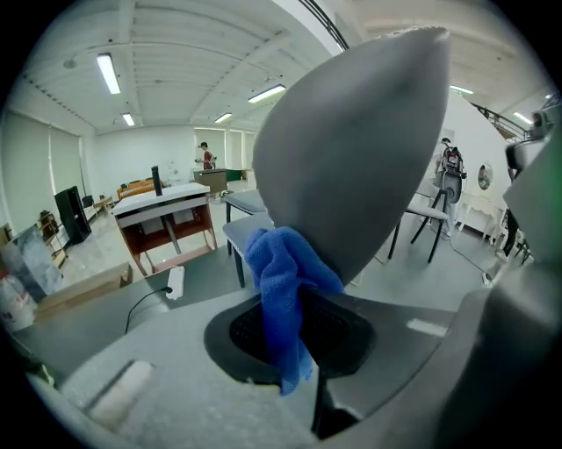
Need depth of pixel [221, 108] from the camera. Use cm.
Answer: 343.2 cm
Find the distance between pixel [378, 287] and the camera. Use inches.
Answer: 28.3 in
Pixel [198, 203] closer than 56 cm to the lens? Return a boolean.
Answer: false
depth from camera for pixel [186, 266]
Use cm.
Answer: 80.8 cm
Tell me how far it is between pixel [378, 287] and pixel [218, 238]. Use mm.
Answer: 1774 mm
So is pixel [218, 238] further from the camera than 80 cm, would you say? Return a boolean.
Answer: true
